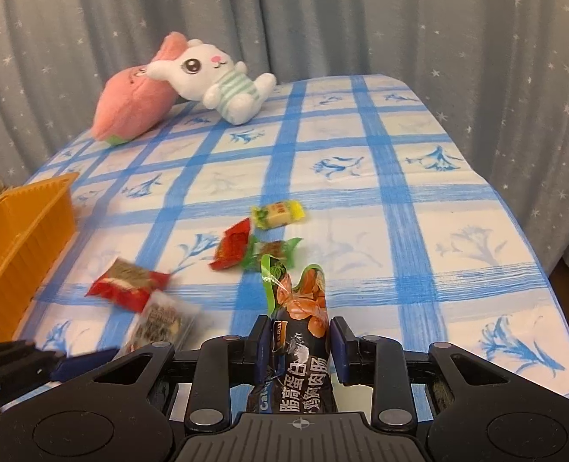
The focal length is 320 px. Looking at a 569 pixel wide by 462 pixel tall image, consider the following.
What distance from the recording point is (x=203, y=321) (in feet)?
0.740

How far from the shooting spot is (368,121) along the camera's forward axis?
16.73 inches

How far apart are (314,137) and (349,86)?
0.237 meters

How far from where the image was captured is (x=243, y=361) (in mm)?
89

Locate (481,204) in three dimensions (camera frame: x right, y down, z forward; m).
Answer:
(0.185, -0.027, 0.264)

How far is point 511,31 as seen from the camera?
1.789ft

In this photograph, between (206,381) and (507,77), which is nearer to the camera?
(206,381)

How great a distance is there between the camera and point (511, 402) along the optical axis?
0.162ft

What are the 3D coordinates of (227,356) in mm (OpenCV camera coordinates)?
(-16, 34, 83)

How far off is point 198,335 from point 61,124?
3.088ft

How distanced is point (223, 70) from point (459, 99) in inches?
21.86

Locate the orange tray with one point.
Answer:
(20, 241)

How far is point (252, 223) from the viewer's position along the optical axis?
29.3 centimetres

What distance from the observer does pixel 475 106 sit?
0.645 m

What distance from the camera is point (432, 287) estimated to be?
211 mm

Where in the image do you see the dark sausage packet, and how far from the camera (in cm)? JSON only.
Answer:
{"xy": [299, 337], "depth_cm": 12.5}

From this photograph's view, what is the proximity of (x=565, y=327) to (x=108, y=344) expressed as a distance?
1.135 feet

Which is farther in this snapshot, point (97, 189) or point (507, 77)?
point (507, 77)

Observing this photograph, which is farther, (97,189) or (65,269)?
(97,189)
